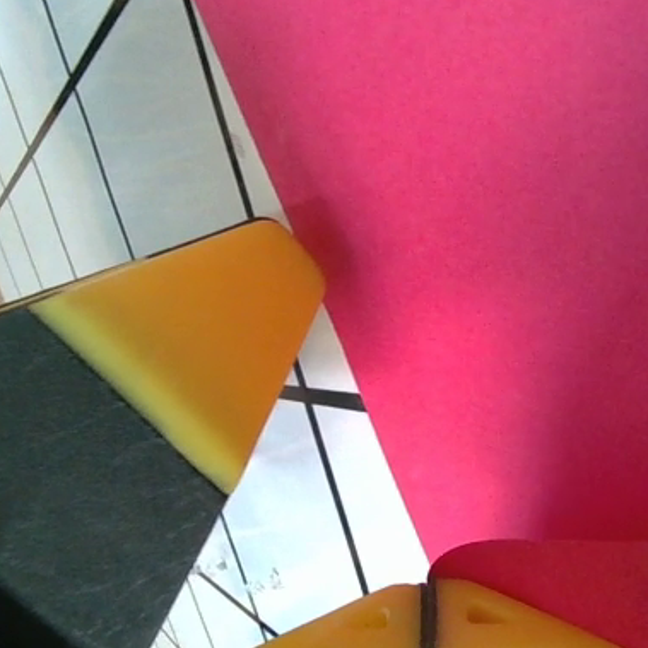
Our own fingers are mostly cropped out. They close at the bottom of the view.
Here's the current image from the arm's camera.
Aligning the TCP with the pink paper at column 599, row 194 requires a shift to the right.
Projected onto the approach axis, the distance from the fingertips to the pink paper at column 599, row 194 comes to 0.010 m.
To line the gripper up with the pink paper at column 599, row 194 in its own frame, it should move 0.019 m right and 0.056 m up.
